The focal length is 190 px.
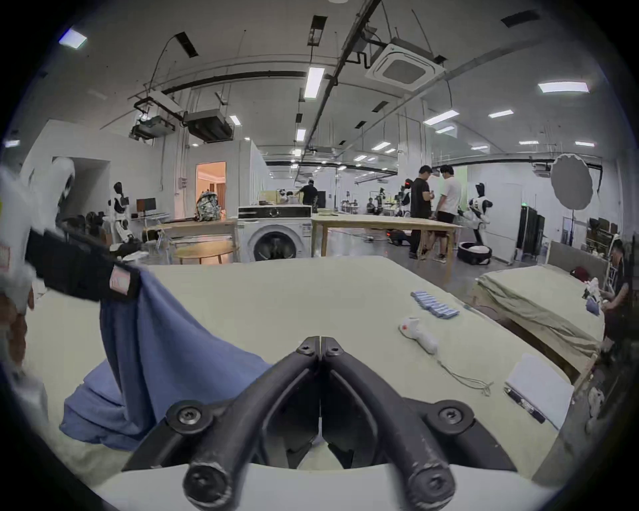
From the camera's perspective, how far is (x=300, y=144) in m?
7.686

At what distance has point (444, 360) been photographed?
315mm

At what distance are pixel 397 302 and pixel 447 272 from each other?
79.30 inches

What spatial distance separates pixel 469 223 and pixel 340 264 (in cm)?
356.8

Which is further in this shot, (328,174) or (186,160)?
(328,174)

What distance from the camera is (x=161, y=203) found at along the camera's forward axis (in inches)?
177.50

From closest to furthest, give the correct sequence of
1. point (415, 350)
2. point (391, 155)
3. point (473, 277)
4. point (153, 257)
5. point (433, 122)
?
point (415, 350), point (473, 277), point (153, 257), point (433, 122), point (391, 155)

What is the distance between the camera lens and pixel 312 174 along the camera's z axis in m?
7.835

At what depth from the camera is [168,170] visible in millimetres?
4336

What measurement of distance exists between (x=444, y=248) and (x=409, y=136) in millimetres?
4751

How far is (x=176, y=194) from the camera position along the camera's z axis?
15.471ft

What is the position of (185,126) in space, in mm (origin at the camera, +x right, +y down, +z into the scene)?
(-3987, -3855, 3838)

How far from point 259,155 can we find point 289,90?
9.551ft

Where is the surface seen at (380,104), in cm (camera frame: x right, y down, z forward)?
(246.7, -610.5, 582.5)

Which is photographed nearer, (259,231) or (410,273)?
(410,273)

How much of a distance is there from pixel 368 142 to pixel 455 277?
25.372ft

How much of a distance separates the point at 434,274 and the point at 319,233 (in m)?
1.895

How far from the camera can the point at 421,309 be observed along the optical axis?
0.539 meters

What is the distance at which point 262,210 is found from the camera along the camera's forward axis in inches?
54.61

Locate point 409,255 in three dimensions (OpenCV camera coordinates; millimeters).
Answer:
(1741, -11, 3394)

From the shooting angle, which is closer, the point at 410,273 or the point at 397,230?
the point at 410,273

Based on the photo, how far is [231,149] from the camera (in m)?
5.301

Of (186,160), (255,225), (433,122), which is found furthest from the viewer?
(186,160)
